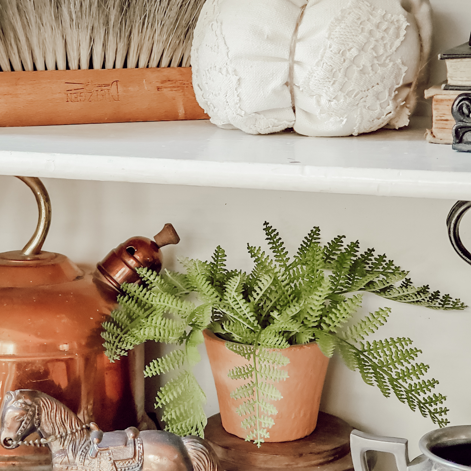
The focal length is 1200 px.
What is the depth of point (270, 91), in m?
0.887
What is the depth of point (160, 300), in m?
0.994
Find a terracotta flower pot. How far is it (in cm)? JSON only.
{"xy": [290, 388], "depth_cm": 97.1}
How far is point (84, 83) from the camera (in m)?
0.957
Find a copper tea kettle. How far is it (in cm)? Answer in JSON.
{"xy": [31, 338], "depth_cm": 97.8}
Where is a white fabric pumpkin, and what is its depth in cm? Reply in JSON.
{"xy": [313, 54], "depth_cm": 87.5}
